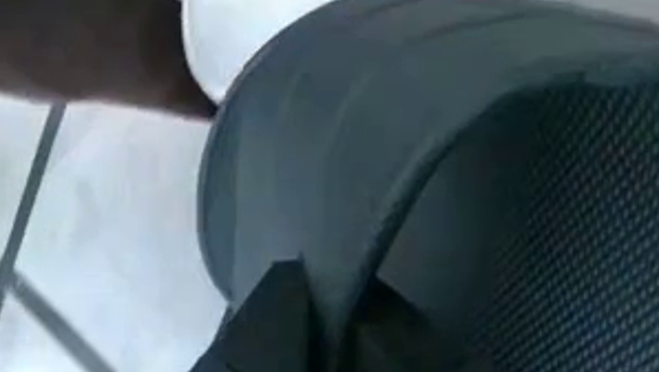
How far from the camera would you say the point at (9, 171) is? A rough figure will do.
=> Somewhere near 7 feet.
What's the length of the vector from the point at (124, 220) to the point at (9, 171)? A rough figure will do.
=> Roughly 2 feet.
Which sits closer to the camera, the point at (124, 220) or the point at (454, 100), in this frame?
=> That's the point at (454, 100).
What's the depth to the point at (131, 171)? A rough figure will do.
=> I'd estimate 6 feet.
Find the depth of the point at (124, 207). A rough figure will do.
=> 6 feet from the camera.
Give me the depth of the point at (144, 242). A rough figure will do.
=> I'd estimate 6 feet.
